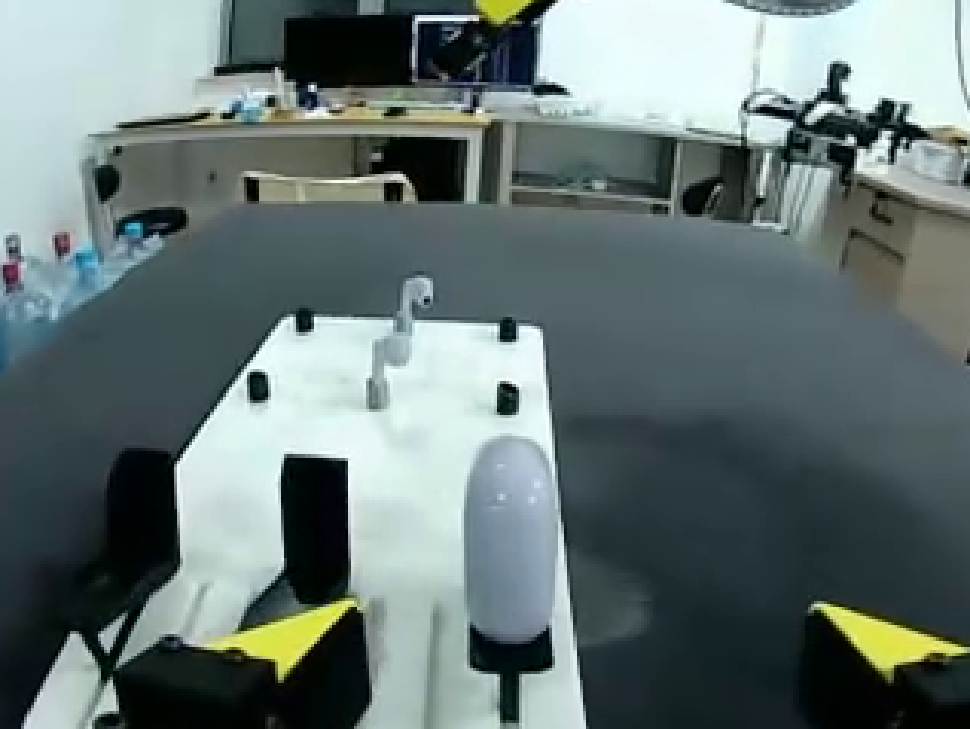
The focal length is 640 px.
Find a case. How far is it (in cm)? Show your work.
Position in the image: (510, 538)
Edges: (465, 555), (556, 555)
Apparent size = 556 - 465 = 91 px
True size ≈ 2.2 cm
Depth = focal length * true size / apparent size = 640 * 2.2 / 91 = 15.5 cm
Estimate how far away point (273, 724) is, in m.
0.067
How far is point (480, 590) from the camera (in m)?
0.144
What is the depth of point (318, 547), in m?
0.173
